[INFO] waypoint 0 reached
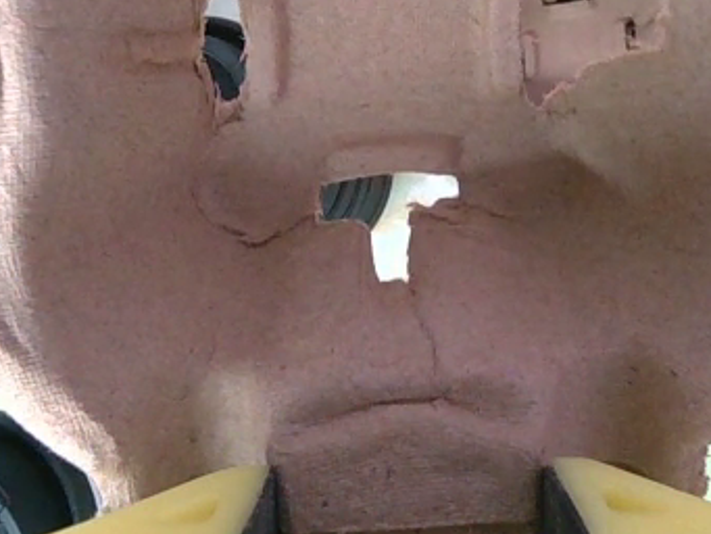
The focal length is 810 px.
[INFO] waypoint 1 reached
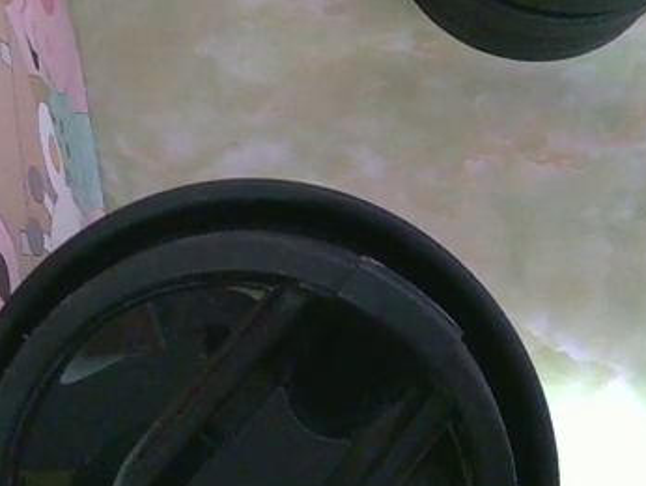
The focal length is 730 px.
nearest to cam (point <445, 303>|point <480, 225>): Point <445, 303>.
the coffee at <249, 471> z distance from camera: 93 mm.
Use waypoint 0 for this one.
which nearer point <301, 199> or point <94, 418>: Point <94, 418>.
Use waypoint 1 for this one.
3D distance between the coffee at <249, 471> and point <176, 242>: 31 mm.
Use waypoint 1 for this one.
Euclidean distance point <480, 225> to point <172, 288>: 143 mm.
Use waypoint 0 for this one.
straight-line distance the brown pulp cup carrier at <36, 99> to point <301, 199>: 42 mm.
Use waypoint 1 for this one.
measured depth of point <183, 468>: 93 mm.
